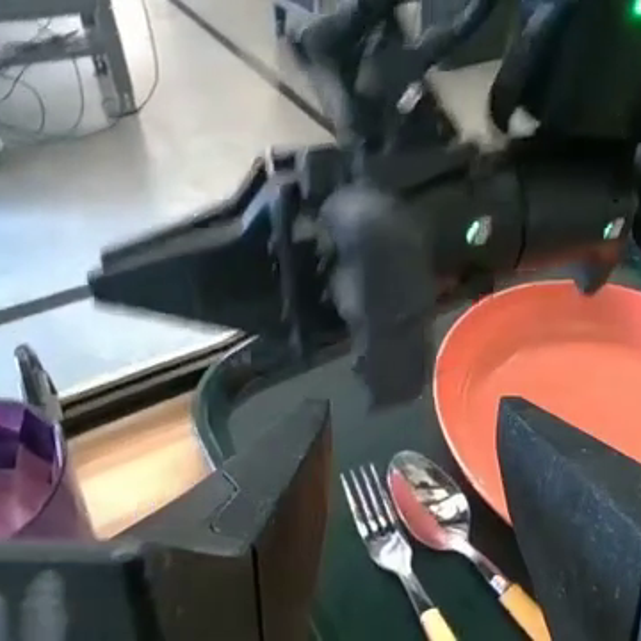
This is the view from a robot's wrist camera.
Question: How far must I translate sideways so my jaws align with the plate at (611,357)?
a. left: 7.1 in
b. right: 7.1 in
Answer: b

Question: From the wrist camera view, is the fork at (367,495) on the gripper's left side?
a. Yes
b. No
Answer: a

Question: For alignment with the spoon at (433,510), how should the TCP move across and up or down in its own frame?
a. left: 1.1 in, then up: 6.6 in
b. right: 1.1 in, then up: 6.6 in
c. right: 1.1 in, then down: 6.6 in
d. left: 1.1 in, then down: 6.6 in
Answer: c

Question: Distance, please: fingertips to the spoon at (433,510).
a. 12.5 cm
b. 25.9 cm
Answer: b

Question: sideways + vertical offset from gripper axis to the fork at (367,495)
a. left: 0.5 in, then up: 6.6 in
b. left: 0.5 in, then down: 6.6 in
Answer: b

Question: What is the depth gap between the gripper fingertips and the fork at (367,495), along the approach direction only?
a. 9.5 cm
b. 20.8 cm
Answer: b

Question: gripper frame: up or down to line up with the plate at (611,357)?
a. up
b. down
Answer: b

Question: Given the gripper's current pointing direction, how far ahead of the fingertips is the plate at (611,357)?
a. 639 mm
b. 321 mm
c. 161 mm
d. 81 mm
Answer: b

